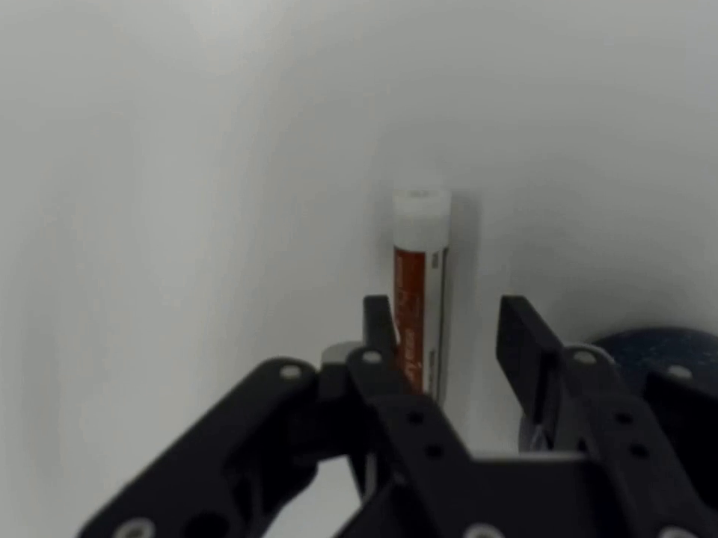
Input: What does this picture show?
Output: A black gripper is positioned over a white surface, with a white and reddish-brown marker-like object between its fingers and a dark blue rounded object to the right.
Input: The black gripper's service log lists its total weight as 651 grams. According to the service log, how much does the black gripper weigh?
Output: The black gripper weighs 651 grams.
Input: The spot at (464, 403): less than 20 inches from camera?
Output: Yes
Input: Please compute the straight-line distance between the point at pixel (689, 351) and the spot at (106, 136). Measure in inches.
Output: 8.0 inches
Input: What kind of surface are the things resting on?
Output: A plain white surface
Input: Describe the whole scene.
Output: A black two-fingered gripper reaches in from the bottom of the view over a plain white surface. Between its fingers lies a slim white and reddish-brown object that looks like a marker. A dark blue rounded object is partly hidden behind the gripper on the right.
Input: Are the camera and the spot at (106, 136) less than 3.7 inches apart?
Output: No
